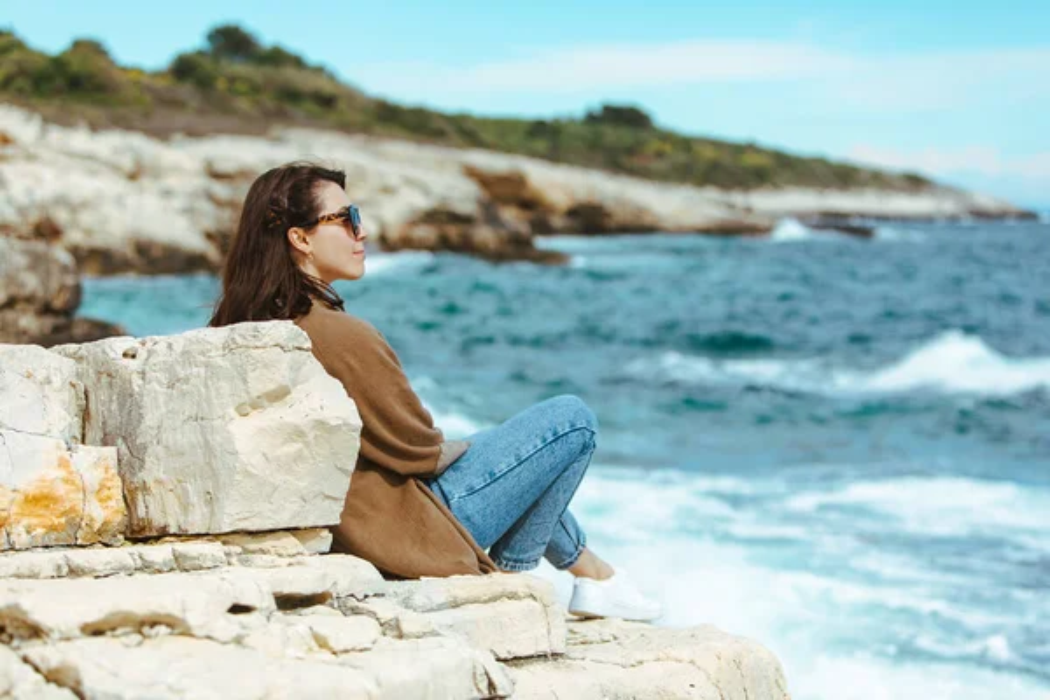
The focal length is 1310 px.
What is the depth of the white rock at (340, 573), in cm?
368.9
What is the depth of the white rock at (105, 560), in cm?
346.9
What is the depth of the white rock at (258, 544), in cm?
378.2
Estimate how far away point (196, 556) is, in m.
3.576
